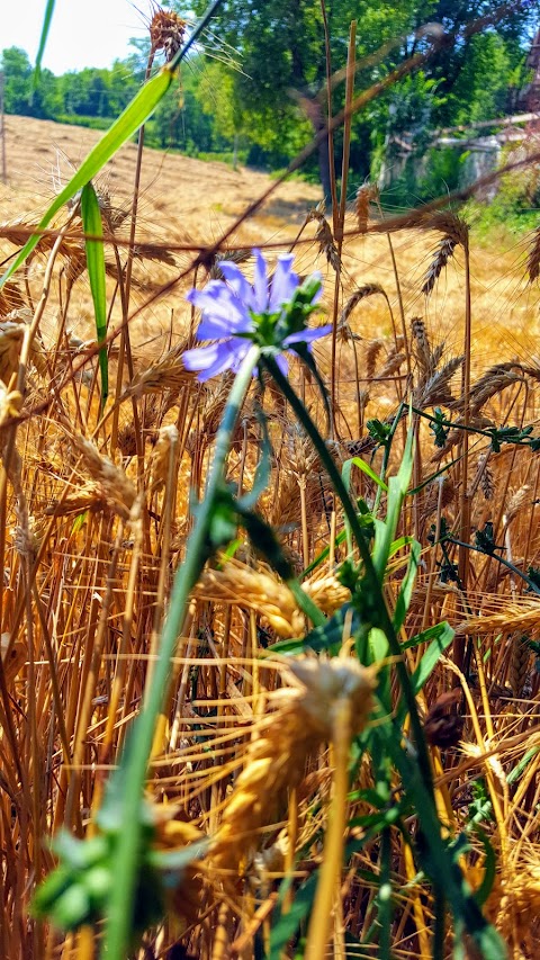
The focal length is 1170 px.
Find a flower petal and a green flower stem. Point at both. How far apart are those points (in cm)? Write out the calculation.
Flower petal: pixel (221, 305), depth: about 27.2 cm
Green flower stem: pixel (366, 562), depth: about 26.3 cm
Offset in the image plane: about 6.8 cm
Depth offset = 27.2 - 26.3 = 0.9 cm
Straight-line distance = sqrt(offset in the image plane^2 + depth offset^2) = sqrt(6.8^2 + 0.9^2) = 6.9 cm
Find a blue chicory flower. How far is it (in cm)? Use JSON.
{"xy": [252, 315], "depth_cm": 26.4}
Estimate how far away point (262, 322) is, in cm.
26.5
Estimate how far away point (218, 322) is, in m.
0.270
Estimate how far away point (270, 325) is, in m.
0.265
